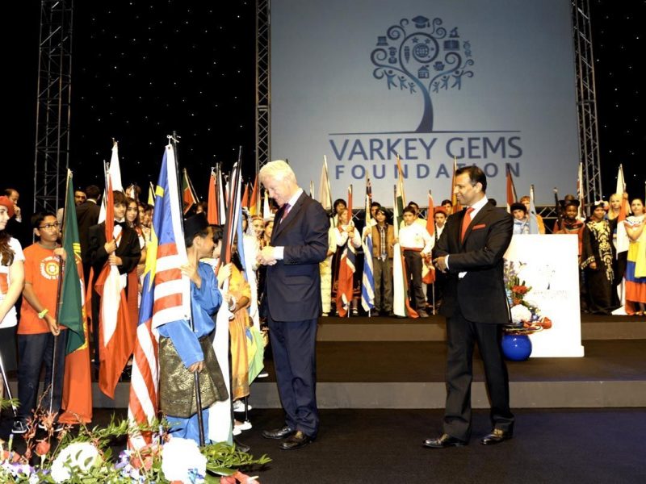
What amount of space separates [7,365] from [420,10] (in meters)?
9.22

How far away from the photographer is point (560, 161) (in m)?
11.1

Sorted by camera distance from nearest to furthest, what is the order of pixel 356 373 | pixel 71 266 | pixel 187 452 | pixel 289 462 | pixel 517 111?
pixel 187 452, pixel 289 462, pixel 71 266, pixel 356 373, pixel 517 111

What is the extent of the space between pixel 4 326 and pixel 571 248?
482 centimetres

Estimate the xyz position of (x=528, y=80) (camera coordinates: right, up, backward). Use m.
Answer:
(3.34, 2.63, -11.24)

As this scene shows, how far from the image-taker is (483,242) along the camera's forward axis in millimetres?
4023

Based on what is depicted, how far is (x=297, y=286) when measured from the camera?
4.10 m

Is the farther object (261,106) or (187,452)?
(261,106)

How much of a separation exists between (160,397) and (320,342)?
15.8ft

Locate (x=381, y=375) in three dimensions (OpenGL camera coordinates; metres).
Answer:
(0.47, -1.07, -5.53)

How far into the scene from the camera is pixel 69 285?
450cm

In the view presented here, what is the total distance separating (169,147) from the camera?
3.22 metres

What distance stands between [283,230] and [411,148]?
741 centimetres

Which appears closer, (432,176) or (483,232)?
(483,232)

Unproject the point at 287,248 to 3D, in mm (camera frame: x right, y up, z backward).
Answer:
(-209, -40, -4020)

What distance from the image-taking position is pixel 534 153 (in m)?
11.1

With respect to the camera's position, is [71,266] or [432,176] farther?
[432,176]

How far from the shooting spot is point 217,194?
171 inches

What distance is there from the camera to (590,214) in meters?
10.4

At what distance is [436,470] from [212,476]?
223cm

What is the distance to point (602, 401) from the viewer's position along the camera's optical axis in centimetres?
503

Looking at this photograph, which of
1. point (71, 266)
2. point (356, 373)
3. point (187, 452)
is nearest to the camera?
point (187, 452)

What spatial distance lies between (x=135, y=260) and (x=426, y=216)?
259 inches
